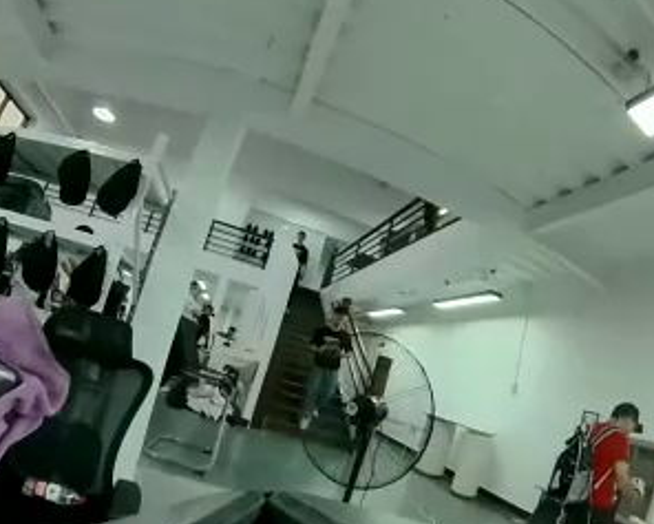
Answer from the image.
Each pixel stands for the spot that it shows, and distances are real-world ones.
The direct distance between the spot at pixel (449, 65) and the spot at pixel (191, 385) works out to 2.49 m.
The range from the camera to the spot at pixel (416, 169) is 2.50 m.
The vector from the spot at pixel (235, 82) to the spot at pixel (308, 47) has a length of 0.61 m.
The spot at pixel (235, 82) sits 2.22 m from the camera.
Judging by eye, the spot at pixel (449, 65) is 1.78 m from the camera.
